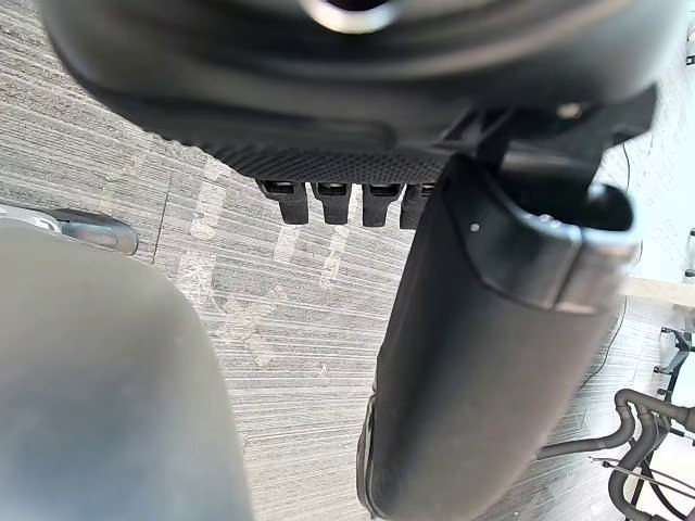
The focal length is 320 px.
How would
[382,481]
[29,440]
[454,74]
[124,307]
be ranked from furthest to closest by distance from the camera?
1. [124,307]
2. [29,440]
3. [382,481]
4. [454,74]

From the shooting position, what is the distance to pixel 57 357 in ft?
0.416

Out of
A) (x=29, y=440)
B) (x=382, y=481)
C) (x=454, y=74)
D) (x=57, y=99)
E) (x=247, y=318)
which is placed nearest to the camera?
(x=454, y=74)

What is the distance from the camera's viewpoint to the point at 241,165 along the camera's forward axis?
0.079 m

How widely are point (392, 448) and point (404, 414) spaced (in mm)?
11

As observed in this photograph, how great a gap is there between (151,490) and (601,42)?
15.2 centimetres

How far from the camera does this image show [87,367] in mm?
129

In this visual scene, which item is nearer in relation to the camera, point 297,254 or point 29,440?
point 29,440

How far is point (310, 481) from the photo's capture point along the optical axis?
810 millimetres

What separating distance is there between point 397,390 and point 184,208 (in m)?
0.598

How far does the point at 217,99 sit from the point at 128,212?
0.592m

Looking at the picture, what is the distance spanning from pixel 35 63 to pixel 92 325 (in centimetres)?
52.0

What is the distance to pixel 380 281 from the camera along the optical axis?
2.708ft

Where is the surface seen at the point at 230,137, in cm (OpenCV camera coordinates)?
(-2.1, -2.2, 5.0)

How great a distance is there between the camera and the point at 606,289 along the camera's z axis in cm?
4.2

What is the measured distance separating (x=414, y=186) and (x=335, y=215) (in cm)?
5.2

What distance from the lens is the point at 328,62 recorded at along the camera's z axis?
38 millimetres

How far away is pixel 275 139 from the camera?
0.051 metres

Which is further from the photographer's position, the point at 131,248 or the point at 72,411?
the point at 131,248

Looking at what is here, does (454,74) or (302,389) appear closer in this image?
(454,74)

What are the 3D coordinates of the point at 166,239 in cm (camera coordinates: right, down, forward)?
(-33.3, -6.4, 54.6)

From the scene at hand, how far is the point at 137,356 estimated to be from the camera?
14.5cm

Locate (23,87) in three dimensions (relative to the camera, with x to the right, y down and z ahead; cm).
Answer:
(-45.7, -25.5, 41.5)
